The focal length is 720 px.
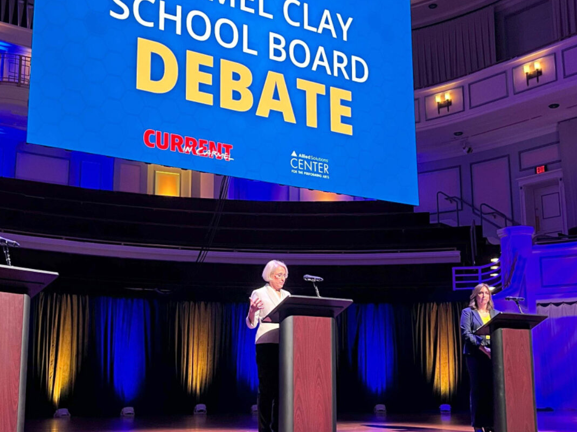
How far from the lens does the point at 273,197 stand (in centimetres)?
1299

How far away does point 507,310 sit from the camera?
951 cm

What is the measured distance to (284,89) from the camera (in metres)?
4.88

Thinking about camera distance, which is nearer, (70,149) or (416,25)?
(70,149)

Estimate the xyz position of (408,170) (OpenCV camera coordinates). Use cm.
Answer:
(89, -34, 534)

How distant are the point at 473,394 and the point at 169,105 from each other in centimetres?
295

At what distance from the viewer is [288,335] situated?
395cm

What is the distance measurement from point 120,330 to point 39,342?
1149 millimetres

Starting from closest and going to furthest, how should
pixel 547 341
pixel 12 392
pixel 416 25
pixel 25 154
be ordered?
pixel 12 392, pixel 547 341, pixel 25 154, pixel 416 25

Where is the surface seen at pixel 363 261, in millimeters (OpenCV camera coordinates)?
(1063, 642, 10218)

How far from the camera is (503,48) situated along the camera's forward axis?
13.1 metres

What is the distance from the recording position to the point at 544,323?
974 centimetres

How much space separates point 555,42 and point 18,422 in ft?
35.2

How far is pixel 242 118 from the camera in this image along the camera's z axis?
4683mm

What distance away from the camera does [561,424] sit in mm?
6374

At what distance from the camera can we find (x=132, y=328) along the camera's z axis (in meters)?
10.3

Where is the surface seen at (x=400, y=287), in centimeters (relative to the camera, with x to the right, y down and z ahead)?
(158, 101, 1011)

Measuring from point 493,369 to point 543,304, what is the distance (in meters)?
5.35

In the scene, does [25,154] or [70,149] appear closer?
[70,149]

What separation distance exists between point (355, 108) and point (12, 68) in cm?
815

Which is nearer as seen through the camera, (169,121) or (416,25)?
(169,121)

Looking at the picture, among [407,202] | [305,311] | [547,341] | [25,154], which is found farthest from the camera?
[25,154]

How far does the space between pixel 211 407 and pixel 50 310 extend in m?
2.68
